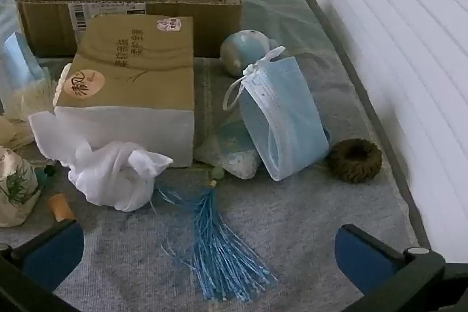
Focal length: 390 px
Give me the signed offset of the blue face mask from the camera along each of the axes x right, y down, z forward, in cm. Answer: (3.9, -2.5, 26.7)
Output the position of the blue tassel relative to the camera: x, y, z in cm, axes x right, y down, z forward. Answer: (0.7, 8.2, 23.4)
Report the vector from the camera to the tissue pack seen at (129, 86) as three numbers in cm, with axes x right, y down, z forward. Answer: (-6.0, -3.4, 26.1)
